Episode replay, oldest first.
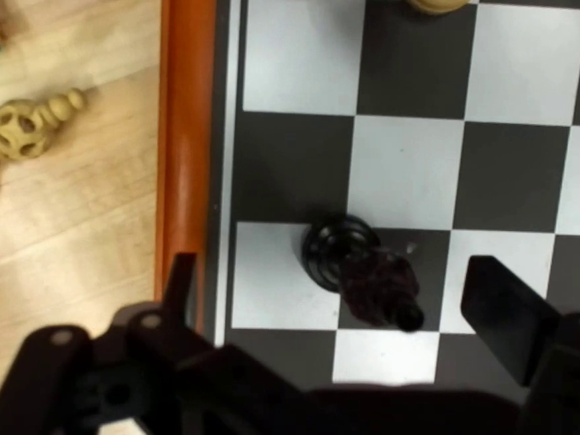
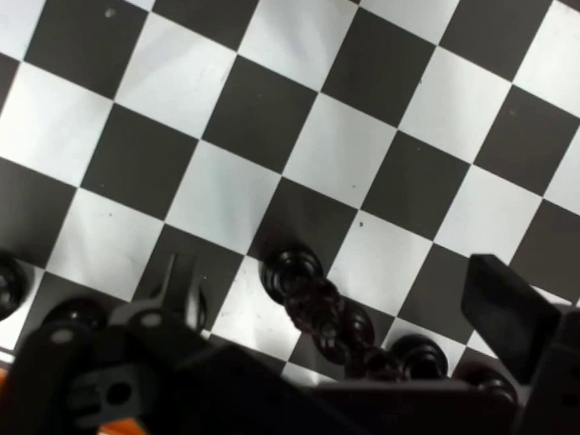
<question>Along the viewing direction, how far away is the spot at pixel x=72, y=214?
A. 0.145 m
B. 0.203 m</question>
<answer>B. 0.203 m</answer>
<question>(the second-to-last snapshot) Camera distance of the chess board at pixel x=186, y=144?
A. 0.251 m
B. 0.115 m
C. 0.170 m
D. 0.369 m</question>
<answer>C. 0.170 m</answer>
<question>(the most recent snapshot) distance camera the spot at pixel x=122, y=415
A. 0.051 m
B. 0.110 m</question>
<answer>B. 0.110 m</answer>
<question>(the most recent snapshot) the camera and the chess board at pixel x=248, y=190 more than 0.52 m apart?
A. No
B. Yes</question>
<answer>A. No</answer>
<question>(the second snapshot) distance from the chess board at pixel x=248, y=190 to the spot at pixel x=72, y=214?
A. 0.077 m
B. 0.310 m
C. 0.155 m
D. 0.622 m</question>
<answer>A. 0.077 m</answer>
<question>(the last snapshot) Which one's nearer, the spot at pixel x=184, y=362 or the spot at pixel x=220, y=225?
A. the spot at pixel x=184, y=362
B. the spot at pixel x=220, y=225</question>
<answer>A. the spot at pixel x=184, y=362</answer>
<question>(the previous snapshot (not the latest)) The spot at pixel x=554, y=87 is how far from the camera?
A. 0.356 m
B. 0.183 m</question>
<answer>B. 0.183 m</answer>
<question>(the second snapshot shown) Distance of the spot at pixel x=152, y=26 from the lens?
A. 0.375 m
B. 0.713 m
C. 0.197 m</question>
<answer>C. 0.197 m</answer>
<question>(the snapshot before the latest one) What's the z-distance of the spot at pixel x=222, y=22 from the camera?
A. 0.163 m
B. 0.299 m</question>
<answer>A. 0.163 m</answer>
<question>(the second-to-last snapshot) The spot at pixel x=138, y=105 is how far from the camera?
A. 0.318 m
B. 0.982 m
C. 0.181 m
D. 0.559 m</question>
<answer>C. 0.181 m</answer>
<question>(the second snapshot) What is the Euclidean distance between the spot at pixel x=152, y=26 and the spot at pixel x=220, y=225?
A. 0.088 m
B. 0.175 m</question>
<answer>A. 0.088 m</answer>
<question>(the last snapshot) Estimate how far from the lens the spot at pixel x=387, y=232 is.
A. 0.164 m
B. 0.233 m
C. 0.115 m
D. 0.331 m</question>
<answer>B. 0.233 m</answer>
